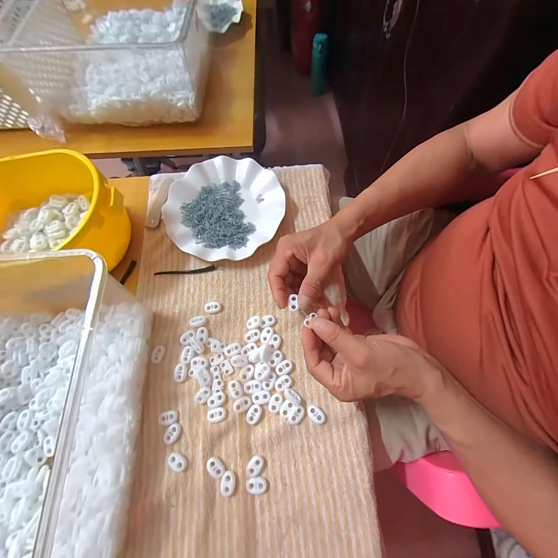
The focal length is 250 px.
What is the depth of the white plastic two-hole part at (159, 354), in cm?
33.0
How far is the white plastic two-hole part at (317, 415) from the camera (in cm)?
29.8
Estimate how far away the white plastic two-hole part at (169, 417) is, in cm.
30.5
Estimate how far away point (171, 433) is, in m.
0.30
